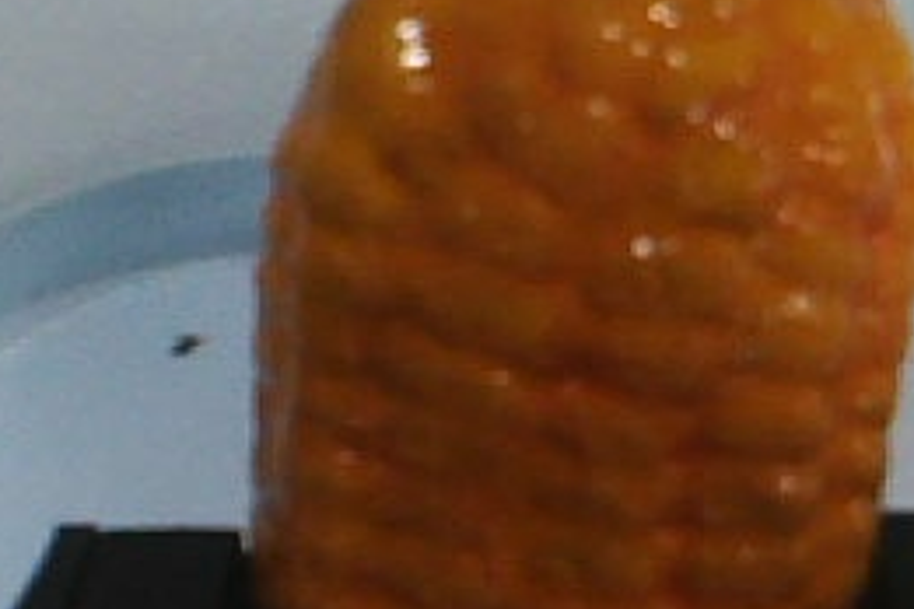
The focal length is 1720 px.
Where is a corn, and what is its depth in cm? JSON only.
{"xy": [600, 222], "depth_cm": 9.2}
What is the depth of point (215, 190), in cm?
25.9
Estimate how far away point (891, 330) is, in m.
0.122
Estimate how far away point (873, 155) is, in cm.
10.0
